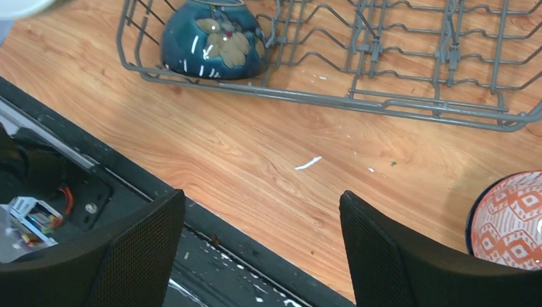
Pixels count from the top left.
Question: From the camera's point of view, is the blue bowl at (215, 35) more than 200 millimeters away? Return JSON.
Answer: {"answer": true}

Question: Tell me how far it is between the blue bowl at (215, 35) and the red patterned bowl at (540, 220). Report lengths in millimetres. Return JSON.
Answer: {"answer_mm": 354}

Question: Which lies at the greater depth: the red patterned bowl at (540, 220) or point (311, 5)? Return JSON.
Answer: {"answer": "point (311, 5)"}

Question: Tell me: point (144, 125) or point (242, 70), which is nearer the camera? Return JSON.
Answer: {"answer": "point (242, 70)"}

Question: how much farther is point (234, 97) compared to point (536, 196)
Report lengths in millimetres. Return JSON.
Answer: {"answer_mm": 133}

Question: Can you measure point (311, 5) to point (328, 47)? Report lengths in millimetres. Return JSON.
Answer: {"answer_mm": 64}

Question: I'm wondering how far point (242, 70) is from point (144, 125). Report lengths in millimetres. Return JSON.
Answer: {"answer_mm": 193}

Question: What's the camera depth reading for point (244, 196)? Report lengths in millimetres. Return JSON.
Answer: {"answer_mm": 409}

